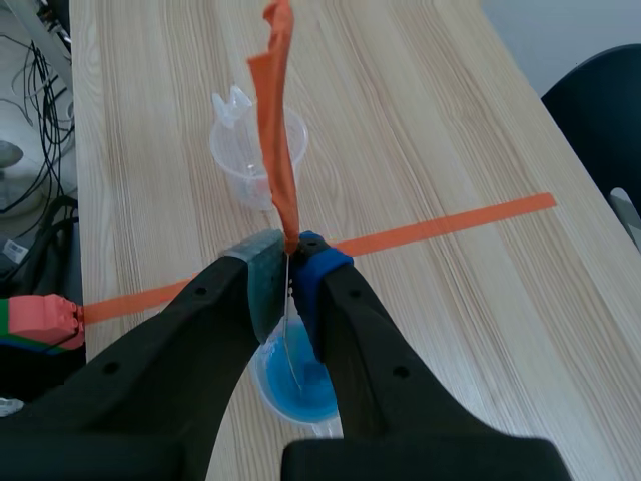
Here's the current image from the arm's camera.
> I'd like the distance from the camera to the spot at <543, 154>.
Approximately 49.0 cm.
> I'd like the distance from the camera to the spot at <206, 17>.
Approximately 57.2 cm.
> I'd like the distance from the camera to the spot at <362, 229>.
Approximately 43.9 cm.
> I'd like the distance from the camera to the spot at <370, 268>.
Approximately 42.0 cm.
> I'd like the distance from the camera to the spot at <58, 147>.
Approximately 126.2 cm.
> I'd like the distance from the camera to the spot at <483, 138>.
Approximately 49.7 cm.
